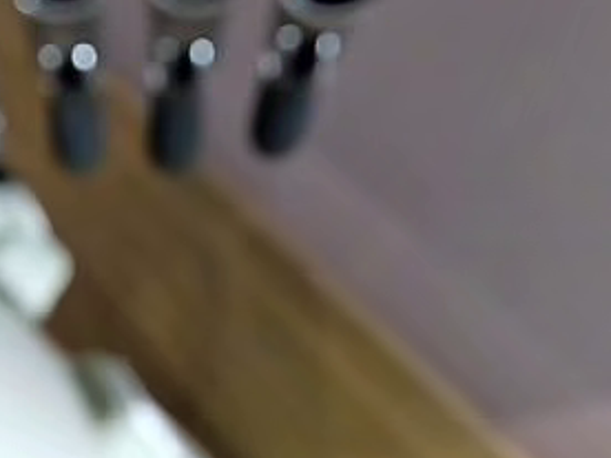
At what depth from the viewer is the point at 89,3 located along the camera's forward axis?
0.409 feet

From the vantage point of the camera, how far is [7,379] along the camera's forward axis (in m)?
0.108

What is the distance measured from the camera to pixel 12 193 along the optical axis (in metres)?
0.159

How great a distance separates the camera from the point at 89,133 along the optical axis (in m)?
0.146

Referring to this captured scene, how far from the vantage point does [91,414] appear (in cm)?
12.8

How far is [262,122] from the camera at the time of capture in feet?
0.495

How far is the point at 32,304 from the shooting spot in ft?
0.498
